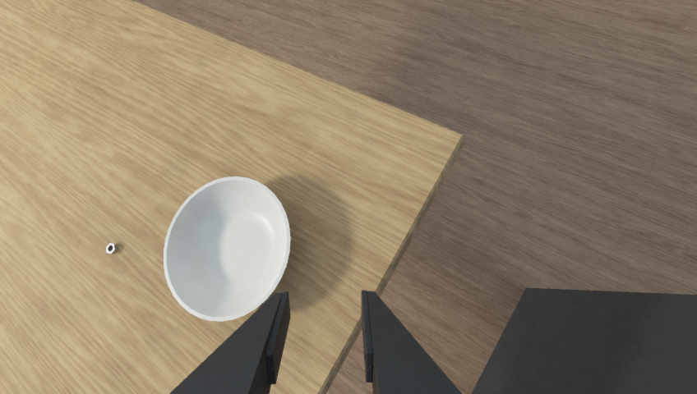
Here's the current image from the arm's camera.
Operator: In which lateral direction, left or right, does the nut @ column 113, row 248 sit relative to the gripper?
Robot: left
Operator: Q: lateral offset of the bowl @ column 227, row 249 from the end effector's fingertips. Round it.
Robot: 10 cm to the left
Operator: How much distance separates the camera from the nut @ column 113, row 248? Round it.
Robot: 33 cm
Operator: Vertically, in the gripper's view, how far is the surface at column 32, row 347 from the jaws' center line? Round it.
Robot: 16 cm down
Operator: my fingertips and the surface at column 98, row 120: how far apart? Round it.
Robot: 39 cm
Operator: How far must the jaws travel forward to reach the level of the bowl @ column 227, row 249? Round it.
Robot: 14 cm
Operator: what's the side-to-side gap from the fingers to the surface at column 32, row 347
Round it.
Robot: 30 cm to the left
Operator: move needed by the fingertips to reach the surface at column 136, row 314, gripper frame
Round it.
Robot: 18 cm to the left, 11 cm down, 13 cm forward
